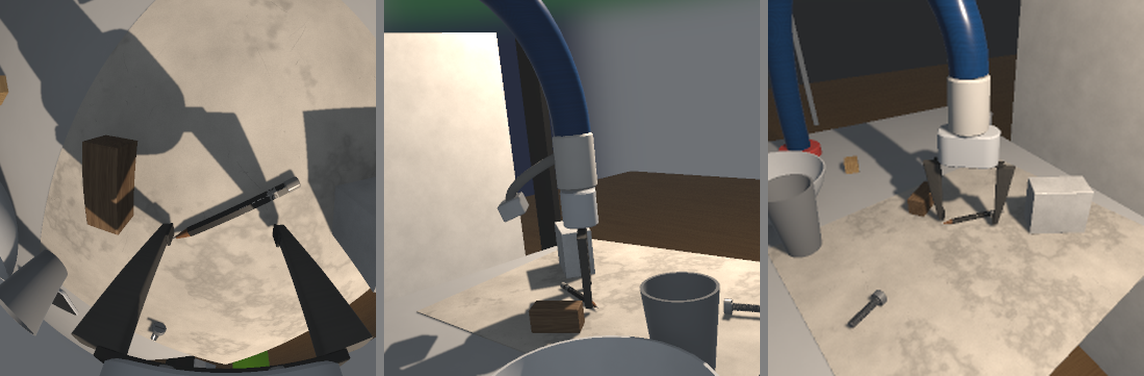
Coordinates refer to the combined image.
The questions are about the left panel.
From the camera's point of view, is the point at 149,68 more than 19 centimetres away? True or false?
False.
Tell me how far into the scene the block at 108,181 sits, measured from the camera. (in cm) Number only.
11.8
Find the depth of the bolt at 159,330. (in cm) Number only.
21.5
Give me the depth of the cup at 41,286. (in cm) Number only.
17.1
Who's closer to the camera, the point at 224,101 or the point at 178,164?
point at 224,101
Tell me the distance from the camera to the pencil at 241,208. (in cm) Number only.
13.4
